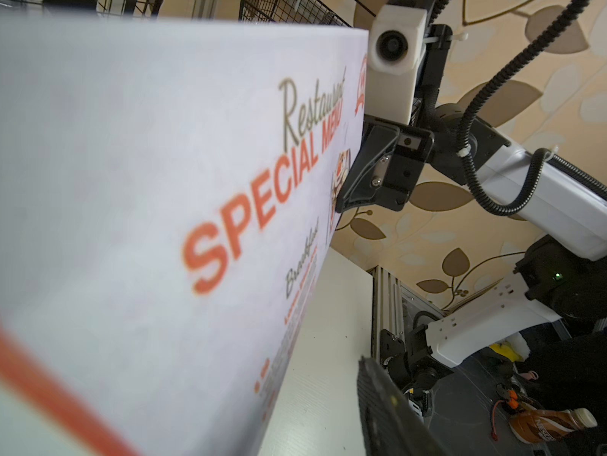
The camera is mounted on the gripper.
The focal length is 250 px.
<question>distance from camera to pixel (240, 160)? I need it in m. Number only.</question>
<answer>0.045</answer>
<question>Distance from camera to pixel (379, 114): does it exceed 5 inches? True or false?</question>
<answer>true</answer>
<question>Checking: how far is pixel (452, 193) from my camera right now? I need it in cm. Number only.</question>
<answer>66.8</answer>
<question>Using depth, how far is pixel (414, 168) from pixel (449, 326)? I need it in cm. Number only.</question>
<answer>36.6</answer>
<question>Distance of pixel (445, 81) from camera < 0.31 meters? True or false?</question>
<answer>false</answer>
